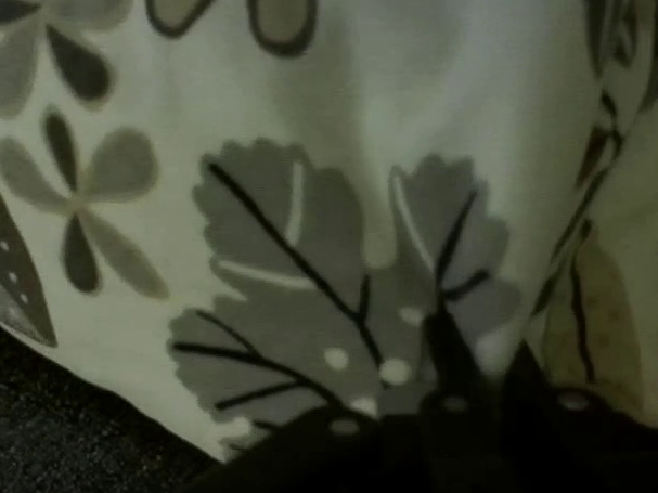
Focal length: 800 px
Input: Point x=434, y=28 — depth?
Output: Around 13.7 centimeters.
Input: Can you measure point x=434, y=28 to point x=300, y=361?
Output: Around 7.4 centimeters.
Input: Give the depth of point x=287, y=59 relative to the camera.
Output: Around 14.6 centimeters.
